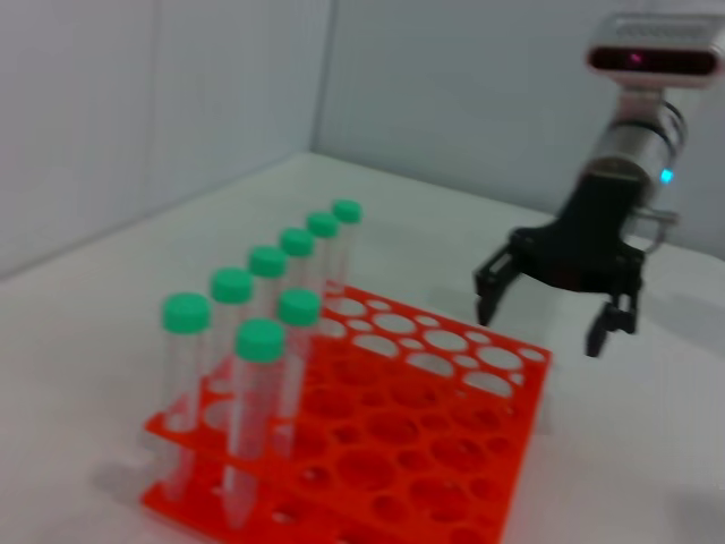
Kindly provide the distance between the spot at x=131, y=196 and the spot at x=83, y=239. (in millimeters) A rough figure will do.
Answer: 67 millimeters
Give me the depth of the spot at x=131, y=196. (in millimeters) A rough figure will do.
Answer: 643 millimeters
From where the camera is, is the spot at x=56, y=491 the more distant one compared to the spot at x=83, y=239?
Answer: nope
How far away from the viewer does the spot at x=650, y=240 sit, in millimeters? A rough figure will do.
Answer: 898 millimeters
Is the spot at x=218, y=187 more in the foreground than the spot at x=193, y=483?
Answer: nope
